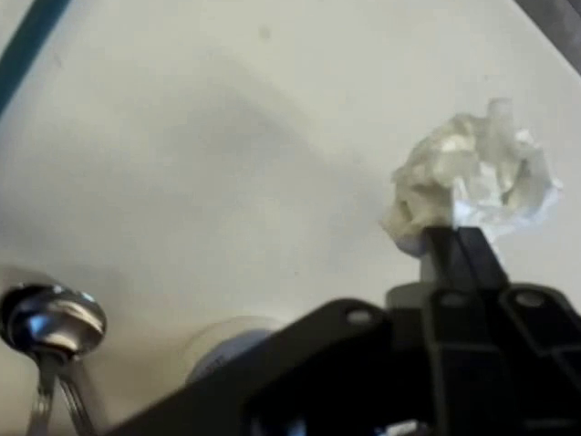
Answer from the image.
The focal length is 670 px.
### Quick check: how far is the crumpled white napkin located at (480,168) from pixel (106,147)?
14.2 cm.

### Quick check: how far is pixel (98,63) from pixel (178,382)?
15.7 cm.

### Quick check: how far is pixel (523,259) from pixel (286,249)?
12.0 cm.

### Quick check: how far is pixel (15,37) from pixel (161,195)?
7.7 cm.

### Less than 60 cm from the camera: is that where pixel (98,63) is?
Yes.

